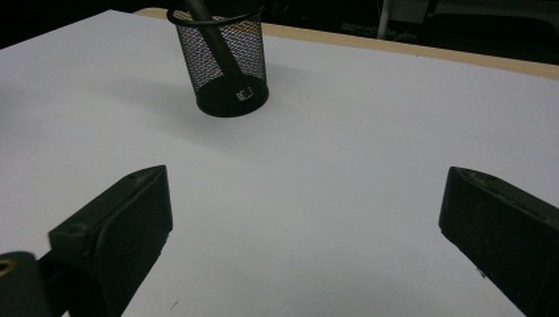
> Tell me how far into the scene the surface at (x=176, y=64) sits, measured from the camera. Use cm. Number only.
39.9
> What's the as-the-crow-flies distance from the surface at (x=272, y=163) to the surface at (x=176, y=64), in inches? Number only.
9.6
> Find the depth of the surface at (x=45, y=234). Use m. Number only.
0.211
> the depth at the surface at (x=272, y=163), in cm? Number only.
25.1
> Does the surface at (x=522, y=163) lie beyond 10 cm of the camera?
yes
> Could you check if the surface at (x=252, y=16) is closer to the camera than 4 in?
no
